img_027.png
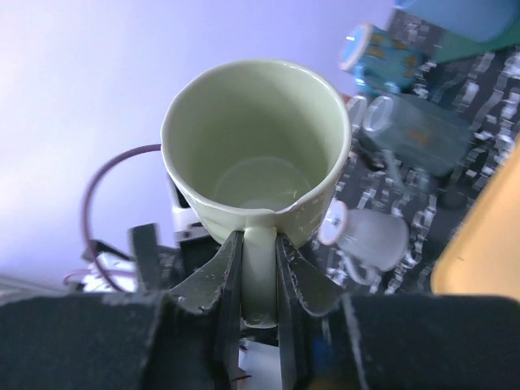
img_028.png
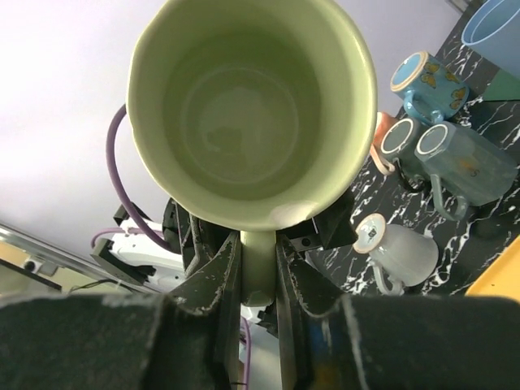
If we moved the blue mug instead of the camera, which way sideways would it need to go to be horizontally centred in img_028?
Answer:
Left.
